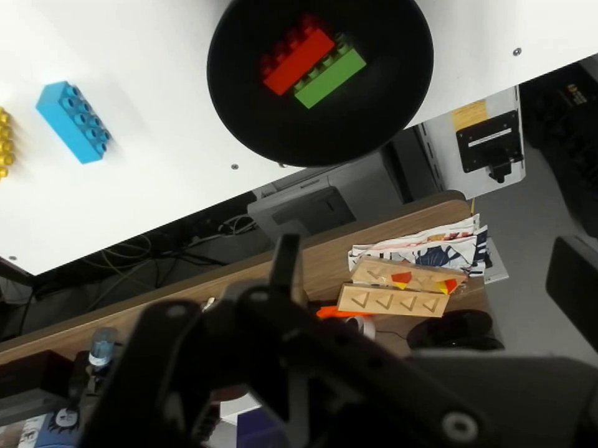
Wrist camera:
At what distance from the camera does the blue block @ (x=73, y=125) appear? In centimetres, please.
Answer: 38.1cm.
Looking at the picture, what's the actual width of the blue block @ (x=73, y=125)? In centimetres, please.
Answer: 3.7cm.
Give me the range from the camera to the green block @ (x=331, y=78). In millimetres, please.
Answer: 380mm.
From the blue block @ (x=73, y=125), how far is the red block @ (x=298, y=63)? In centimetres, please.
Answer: 19.5cm.
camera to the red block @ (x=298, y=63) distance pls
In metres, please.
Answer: 0.364m.
